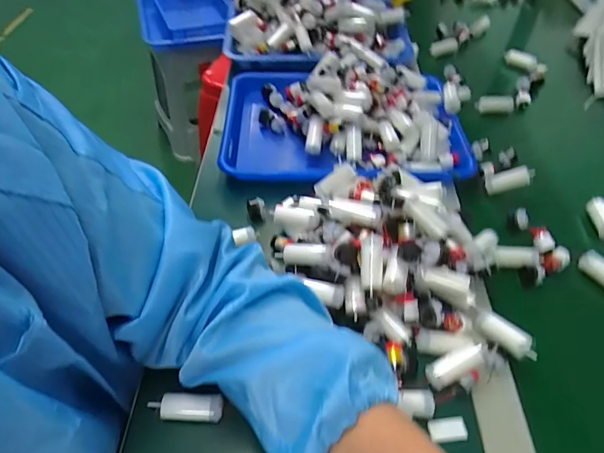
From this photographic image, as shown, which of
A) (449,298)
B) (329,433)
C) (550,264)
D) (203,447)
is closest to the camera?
(329,433)

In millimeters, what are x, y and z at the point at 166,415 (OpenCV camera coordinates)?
(-112, 156, 336)

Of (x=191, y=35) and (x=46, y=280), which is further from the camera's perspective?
(x=191, y=35)

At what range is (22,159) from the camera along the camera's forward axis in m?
0.20

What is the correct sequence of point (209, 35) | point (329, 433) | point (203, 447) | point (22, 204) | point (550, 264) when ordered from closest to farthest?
point (22, 204) → point (329, 433) → point (203, 447) → point (550, 264) → point (209, 35)

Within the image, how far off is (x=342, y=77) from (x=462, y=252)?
29.4 centimetres

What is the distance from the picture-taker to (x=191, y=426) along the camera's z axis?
1.100 feet

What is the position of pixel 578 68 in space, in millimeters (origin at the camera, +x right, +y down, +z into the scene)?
(550, -312, 869)

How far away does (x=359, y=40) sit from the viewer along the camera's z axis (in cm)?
75.3

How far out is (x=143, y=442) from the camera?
1.071 ft

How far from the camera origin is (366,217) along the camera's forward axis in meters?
0.41

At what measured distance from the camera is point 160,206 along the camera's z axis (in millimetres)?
295

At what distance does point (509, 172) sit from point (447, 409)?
1.091 ft

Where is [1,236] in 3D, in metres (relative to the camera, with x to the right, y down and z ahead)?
(-0.137, 0.005, 0.191)

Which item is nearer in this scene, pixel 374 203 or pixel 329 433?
pixel 329 433

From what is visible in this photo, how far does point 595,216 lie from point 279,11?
1.986 feet

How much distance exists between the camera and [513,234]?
51.9 centimetres

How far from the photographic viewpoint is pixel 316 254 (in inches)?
16.52

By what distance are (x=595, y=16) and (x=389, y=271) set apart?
0.91 meters

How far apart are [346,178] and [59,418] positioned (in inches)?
14.53

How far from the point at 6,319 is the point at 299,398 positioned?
0.544 ft

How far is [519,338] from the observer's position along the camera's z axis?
1.234 ft

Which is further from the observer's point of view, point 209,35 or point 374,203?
point 209,35
